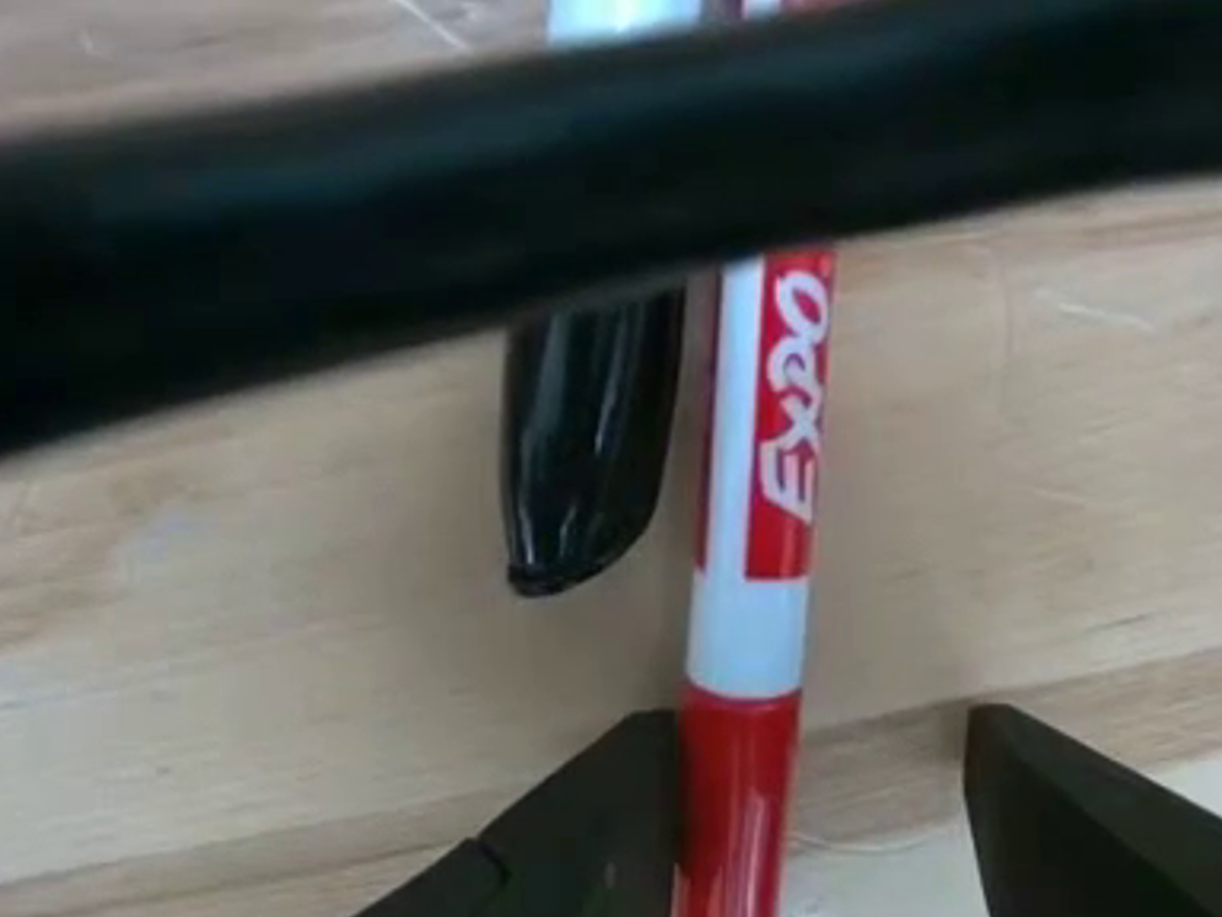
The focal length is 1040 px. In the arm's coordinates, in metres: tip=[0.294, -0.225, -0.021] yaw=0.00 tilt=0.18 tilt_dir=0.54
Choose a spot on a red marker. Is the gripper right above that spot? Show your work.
Red marker: pixel (752, 571)
Spot straight below the gripper: (831, 759)
Error right in the image ≈ -0.012 m
Error up in the image ≈ 0.024 m
Image right, in the arm's axes = (cos(yaw), sin(yaw)) = (cos(0.00), sin(0.00)) = (1.000, 0.000)
Image up, in the arm's axes = (-sin(yaw), cos(yaw)) = (0.000, 1.000)
Move = error right × image right + error up × image up = -0.012 × (1.000, 0.000) + 0.024 × (0.000, 1.000) = (-0.012, 0.024) m
New position = tip + move = (0.294, -0.225) + (-0.012, 0.024) = (0.282, -0.201) m
Length of the move = √((-0.012)² + 0.024²) = 0.027 m
Lined up (within 0.02 m)? 0.027 ≥ 0.02, so no
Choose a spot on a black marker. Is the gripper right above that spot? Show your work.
Black marker: pixel (587, 444)
Spot straight below the gripper: (831, 759)
Error right in the image ≈ -0.025 m
Error up in the image ≈ 0.035 m
Image right, in the arm's axes = (cos(yaw), sin(yaw)) = (cos(0.00), sin(0.00)) = (1.000, 0.000)
Image up, in the arm's axes = (-sin(yaw), cos(yaw)) = (0.000, 1.000)
Move = error right × image right + error up × image up = -0.025 × (1.000, 0.000) + 0.035 × (0.000, 1.000) = (-0.025, 0.035) m
New position = tip + move = (0.294, -0.225) + (-0.025, 0.035) = (0.269, -0.190) m
Length of the move = √((-0.025)² + 0.035²) = 0.043 m
Lined up (within 0.02 m)? 0.043 ≥ 0.02, so no
